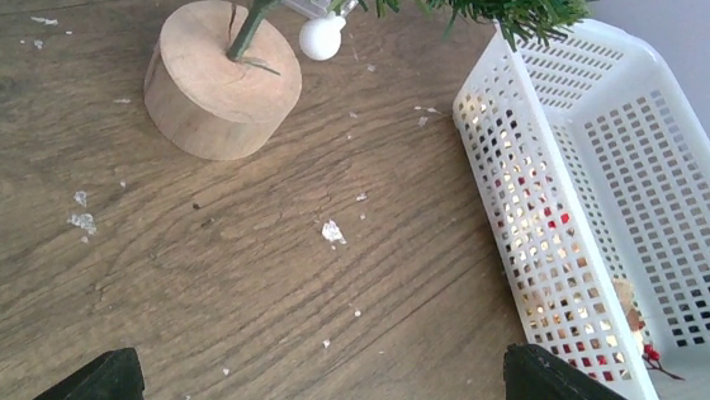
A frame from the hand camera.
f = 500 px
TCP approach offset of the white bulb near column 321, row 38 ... 11.9 centimeters
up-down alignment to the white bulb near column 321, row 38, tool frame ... up: 4.7 centimeters
